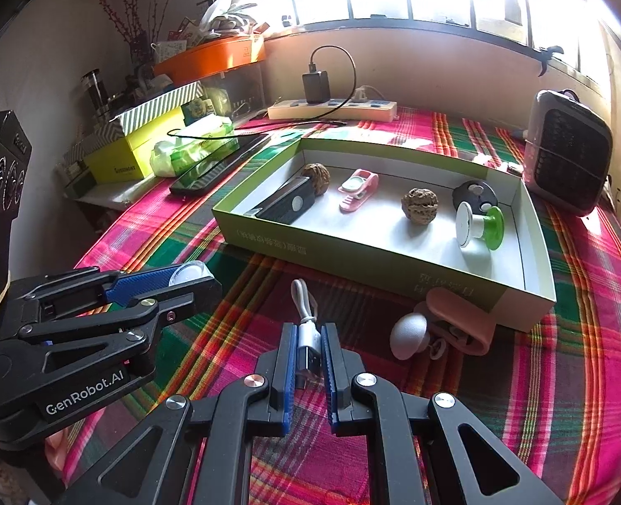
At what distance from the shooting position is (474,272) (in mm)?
154

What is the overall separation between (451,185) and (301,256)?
0.170 metres

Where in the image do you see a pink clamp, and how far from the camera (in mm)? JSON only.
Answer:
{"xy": [461, 324], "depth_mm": 109}

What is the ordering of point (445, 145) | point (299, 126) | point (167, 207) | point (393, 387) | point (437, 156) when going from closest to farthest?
1. point (393, 387)
2. point (437, 156)
3. point (167, 207)
4. point (445, 145)
5. point (299, 126)

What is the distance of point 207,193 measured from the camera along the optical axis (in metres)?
0.283

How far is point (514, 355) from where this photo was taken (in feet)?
0.354

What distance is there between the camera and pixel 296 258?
17.5 centimetres

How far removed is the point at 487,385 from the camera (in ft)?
0.332

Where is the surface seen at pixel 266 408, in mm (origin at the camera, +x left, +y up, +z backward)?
(13, -48, -67)

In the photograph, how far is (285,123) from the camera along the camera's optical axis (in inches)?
17.64

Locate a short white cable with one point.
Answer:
(305, 320)

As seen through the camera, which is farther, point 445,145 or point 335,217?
point 445,145

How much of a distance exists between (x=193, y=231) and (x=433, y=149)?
0.311m

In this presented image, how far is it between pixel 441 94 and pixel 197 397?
2.100 feet

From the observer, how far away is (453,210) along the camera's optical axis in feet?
0.661

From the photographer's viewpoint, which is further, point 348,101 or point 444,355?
point 348,101

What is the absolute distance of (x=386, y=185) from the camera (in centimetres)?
23.8

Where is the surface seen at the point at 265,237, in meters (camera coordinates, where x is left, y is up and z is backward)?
(0.031, 0.010, -0.173)

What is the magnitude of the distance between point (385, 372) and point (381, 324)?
0.098 ft
